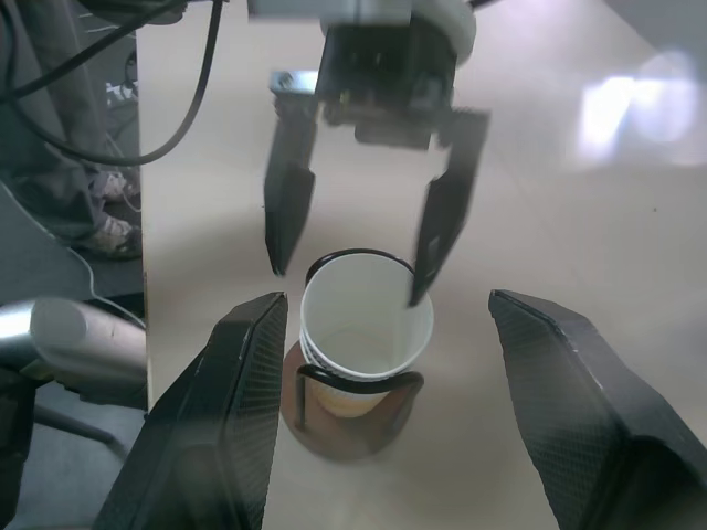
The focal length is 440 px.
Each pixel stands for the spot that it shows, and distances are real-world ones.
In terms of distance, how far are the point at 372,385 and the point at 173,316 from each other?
0.199 m

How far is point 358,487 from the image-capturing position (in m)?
0.289

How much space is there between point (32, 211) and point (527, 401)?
3.737 ft

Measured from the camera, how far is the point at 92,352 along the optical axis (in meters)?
0.463

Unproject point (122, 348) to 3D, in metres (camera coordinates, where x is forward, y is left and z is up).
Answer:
(0.495, 0.258, -0.095)

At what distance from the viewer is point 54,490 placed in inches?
33.80

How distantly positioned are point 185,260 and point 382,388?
23.0cm

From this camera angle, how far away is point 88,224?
3.362ft

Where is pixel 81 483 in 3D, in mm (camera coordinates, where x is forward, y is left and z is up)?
(872, 540, -441)

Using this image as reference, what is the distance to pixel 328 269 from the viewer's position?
0.253m

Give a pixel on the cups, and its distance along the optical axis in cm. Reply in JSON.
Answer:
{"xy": [365, 332], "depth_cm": 31.3}

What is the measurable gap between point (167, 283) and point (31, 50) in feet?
2.425

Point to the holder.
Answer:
(345, 424)

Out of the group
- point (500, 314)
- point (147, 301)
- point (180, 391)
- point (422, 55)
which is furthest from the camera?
point (147, 301)

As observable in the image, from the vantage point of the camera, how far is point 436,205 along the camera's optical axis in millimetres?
176

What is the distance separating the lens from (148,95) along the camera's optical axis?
0.465m

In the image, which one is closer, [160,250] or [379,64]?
[379,64]

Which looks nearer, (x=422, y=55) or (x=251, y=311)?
(x=251, y=311)

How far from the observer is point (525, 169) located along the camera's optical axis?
1.562 ft
